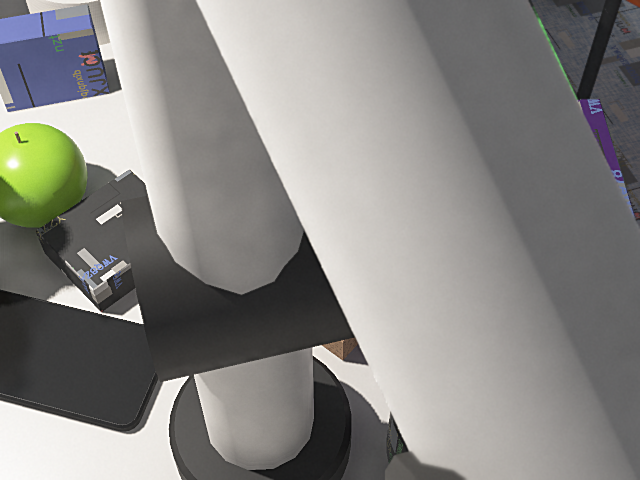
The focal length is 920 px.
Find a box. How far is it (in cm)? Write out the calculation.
Location: (50, 58)
Opposite edges: (40, 12), (56, 102)
Size in pixels = √((56 − 40)² + (102 − 12)²) = 91 px
True size ≈ 7.6 cm
Distance = focal length × true size ÷ size in pixels = 920 × 7.6 ÷ 91 = 76.8 cm
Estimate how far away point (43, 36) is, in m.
0.716
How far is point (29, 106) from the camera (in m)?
0.768
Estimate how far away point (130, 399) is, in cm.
60.3
